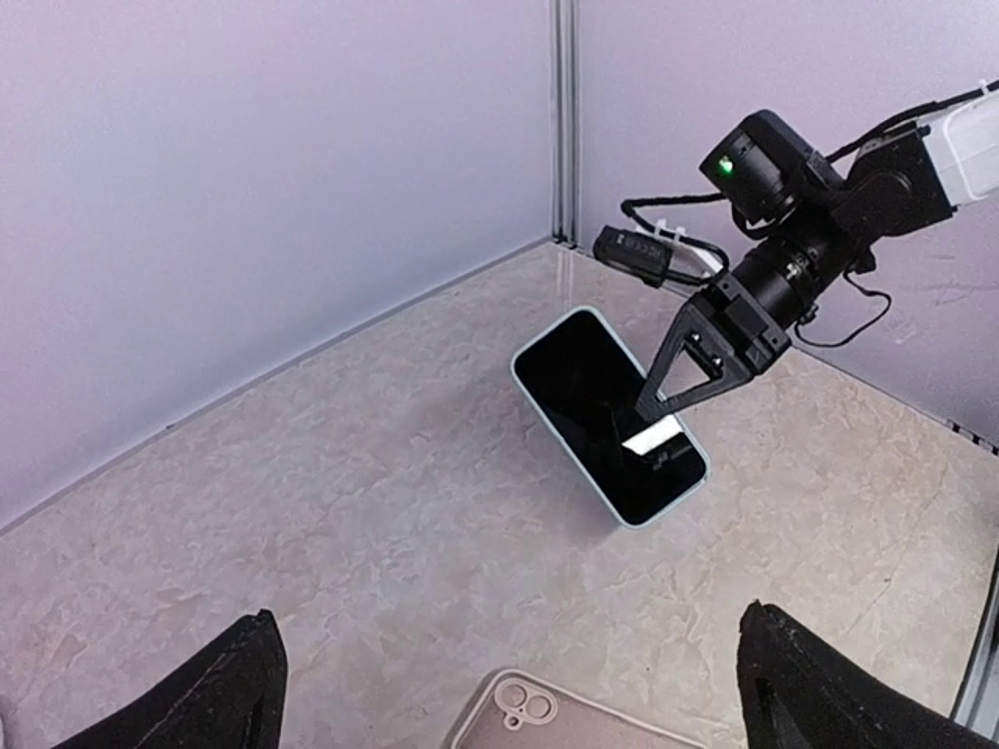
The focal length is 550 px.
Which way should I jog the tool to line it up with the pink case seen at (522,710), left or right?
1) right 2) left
1) right
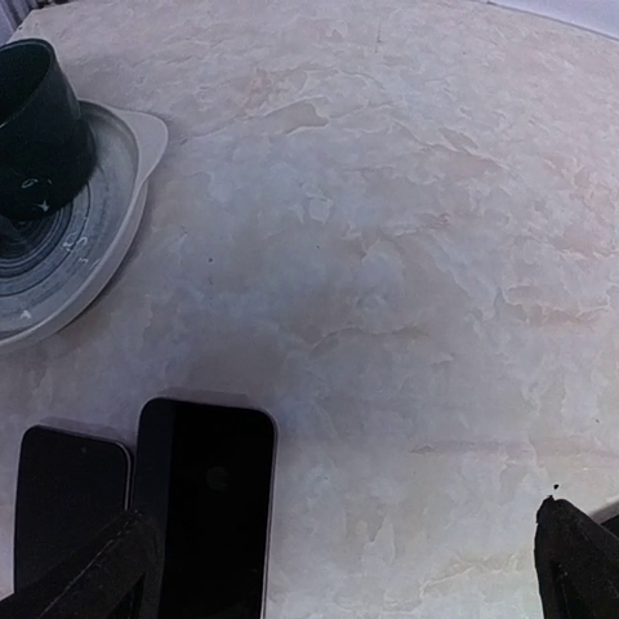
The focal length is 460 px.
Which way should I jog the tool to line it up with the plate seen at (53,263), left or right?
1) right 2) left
2) left
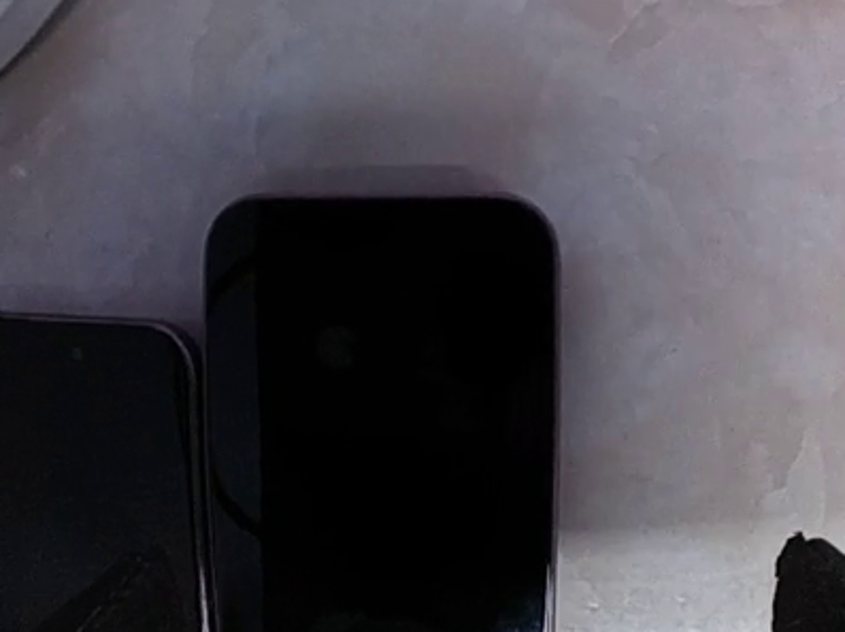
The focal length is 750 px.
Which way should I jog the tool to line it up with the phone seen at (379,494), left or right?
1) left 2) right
1) left
